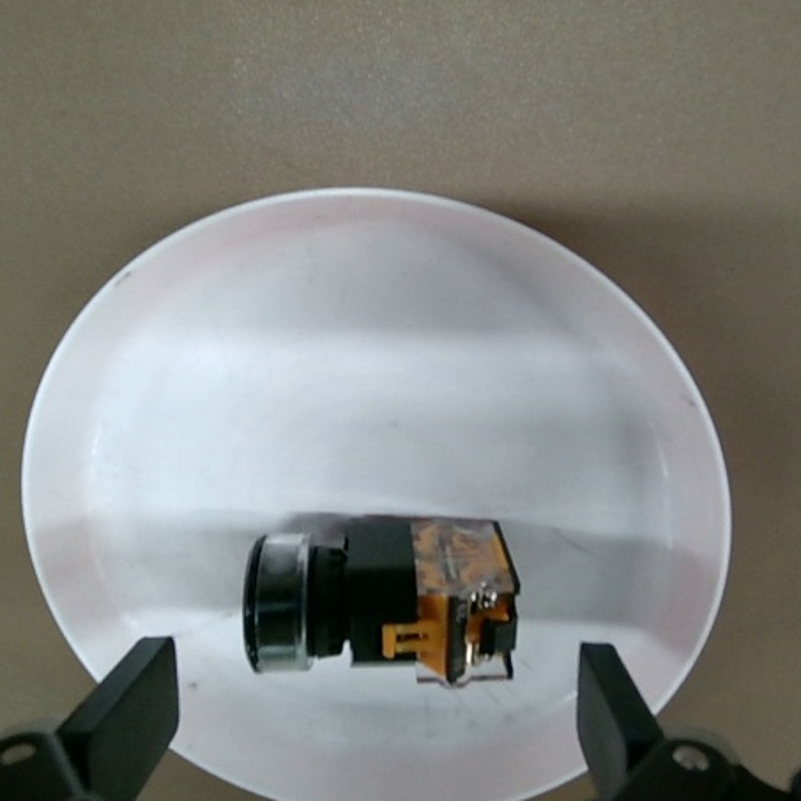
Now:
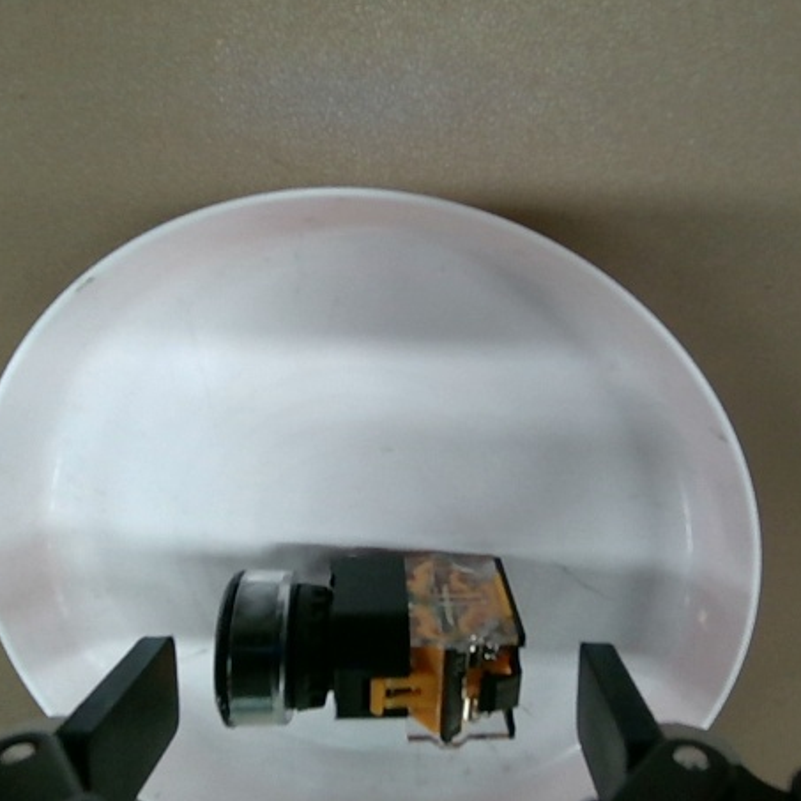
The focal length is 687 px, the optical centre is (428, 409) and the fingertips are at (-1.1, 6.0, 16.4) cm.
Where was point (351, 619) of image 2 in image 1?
[364, 574]
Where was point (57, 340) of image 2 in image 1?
[96, 330]
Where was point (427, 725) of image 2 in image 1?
[433, 669]
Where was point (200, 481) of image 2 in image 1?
[225, 456]
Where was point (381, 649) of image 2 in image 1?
[391, 601]
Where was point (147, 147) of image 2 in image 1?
[174, 155]
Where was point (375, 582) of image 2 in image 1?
[385, 545]
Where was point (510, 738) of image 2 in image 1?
[508, 679]
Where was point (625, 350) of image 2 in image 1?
[606, 331]
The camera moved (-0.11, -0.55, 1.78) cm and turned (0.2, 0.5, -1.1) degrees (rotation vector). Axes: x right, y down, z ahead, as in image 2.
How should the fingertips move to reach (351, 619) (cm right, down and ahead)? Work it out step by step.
Same point in image 1: (364, 574)
Lens distortion: small
With the camera's turn undone = (364, 574) rotated by (-0.2, -0.5, 1.1) degrees = (355, 575)
Disparity in y = 575 − 619 = -44 px
Pixels from centre = 575 − 409 = 166 px
Depth = (focal length × move down − pixels from centre × move ahead) / disparity = (687 × (-0.55) − 166 × 1.78) / (-44) = (-377.85 − 295.48) / (-44) = -673.33 / (-44) = 15.3 cm
Right of the camera = (x − centre x) × depth / focal length = (351 − 428) × 15.3 / 687 = -1.7 cm
Down from the camera = (y − centre y) × depth / focal length = (619 − 409) × 15.3 / 687 = 4.7 cm
From the fingertips = (right, down, depth) − fingertips = (-1.7, 4.7, 15.3) − (-1.1, 6.0, 16.4) = (-0.6, -1.3, -1.1) cm
Between the fingers? maybe
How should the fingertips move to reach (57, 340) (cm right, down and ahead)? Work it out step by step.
Same point in image 1: (96, 330)
Lens distortion: small
With the camera's turn undone = (96, 330) rotated by (-0.2, -0.5, 1.1) degrees = (90, 326)
Disparity in x = 90 − 57 = 33 px
Pixels from centre = 90 − 428 = -338 px
Depth = (focal length × move right − pixels from centre × move ahead) / disparity = (687 × (-0.11) − (-338) × 1.78) / 33 = (-75.57 − (-601.64)) / 33 = 526.07 / 33 = 15.9 cm
Right of the camera = (x − centre x) × depth / focal length = (57 − 428) × 15.9 / 687 = -8.6 cm
Down from the camera = (y − centre y) × depth / focal length = (340 − 409) × 15.9 / 687 = -1.6 cm
From the fingertips = (right, down, depth) − fingertips = (-8.6, -1.6, 15.9) − (-1.1, 6.0, 16.4) = (-7.5, -7.6, -0.5) cm
Between the fingers? no
